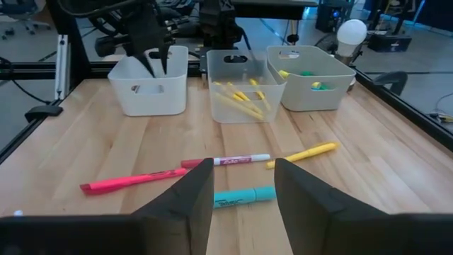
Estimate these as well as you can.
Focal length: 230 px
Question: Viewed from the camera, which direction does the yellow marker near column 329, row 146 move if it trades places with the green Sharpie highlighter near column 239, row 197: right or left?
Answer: Left.

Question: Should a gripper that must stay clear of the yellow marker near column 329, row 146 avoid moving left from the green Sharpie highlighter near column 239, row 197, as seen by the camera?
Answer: No.

